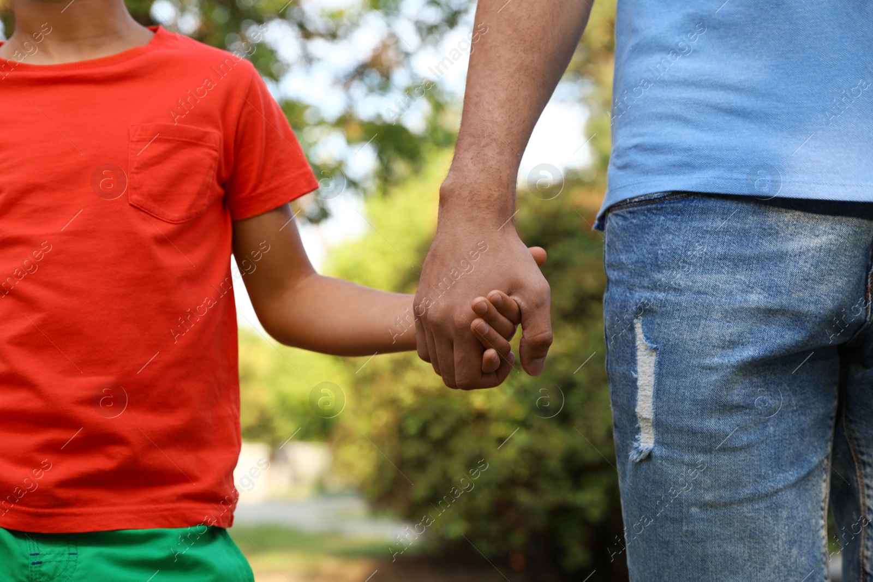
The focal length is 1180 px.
the chest pocket on red t-shirt @ (x=173, y=170) camera distance	105.3 cm.
depth at the spot at pixel (x=502, y=196)	96.0 cm.
the spot at pixel (x=252, y=103) camera depth	111.4 cm.
the spot at pixel (x=652, y=489) camera distance	92.7 cm.
